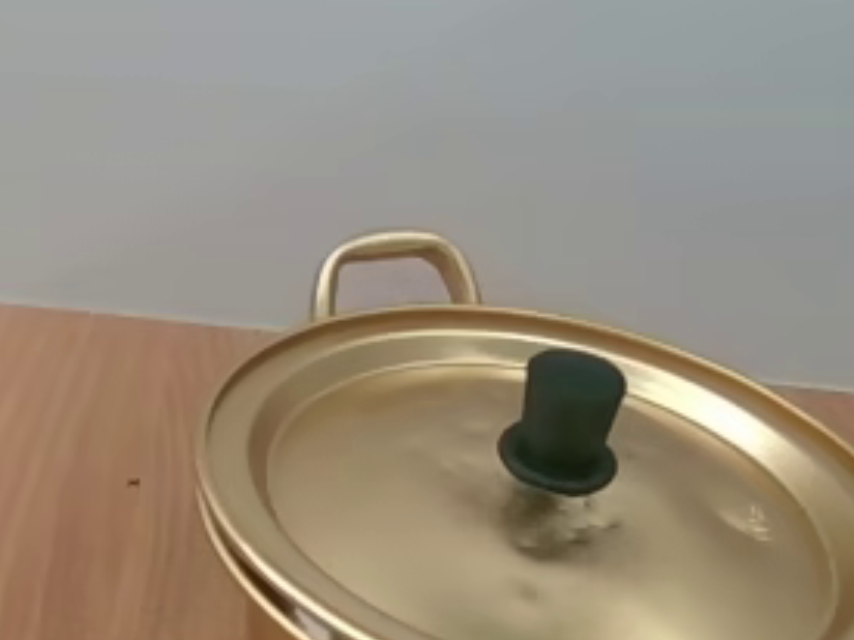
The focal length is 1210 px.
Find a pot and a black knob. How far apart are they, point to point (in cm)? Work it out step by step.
Pot: at (588, 601), depth ≈ 24.7 cm
Black knob: at (554, 452), depth ≈ 27.4 cm
Difference across the image ≈ 2.9 cm
Depth difference = 27.4 - 24.7 = 2.7 cm
Distance = √(difference across the image² + depth difference²) = √(2.9² + 2.7²) = 4.0 cm
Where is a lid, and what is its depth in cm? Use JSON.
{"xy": [560, 517], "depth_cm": 26.7}
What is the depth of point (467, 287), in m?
0.367
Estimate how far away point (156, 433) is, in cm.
42.2
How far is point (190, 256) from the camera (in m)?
0.481
